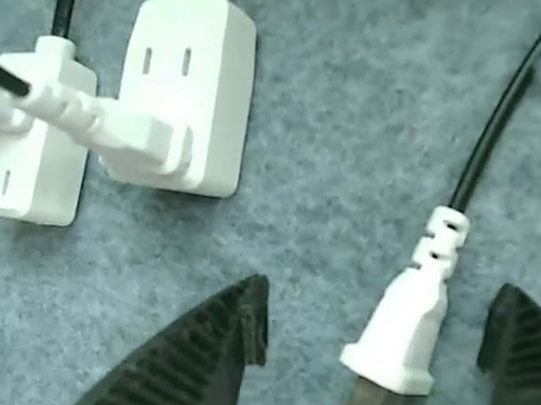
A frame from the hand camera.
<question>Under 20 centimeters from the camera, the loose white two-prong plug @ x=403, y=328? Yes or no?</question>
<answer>Yes.</answer>
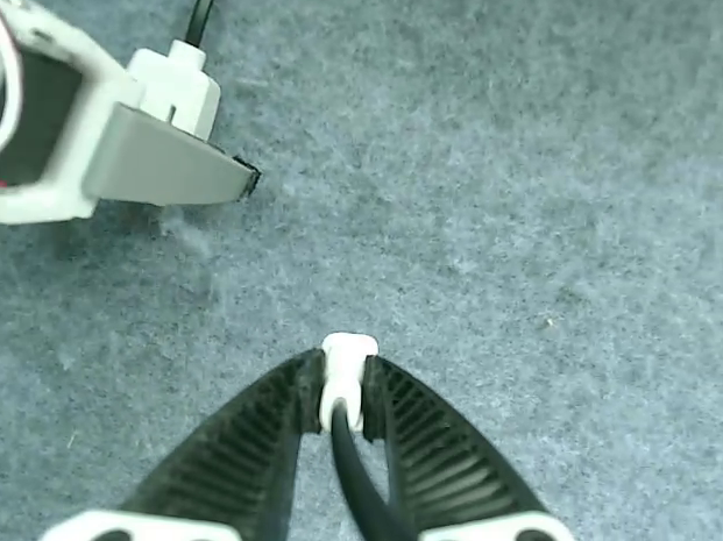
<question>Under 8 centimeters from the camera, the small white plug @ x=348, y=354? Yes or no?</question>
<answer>No.</answer>
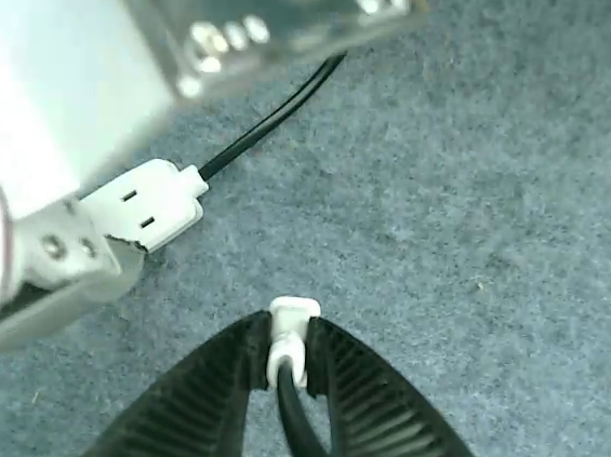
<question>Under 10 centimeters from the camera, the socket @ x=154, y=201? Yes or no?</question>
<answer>No.</answer>
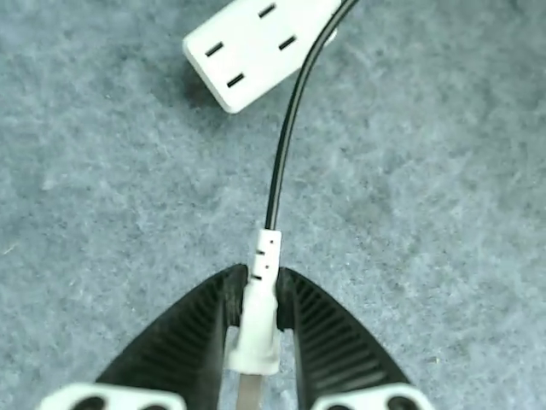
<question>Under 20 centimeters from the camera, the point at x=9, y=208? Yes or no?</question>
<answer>Yes.</answer>
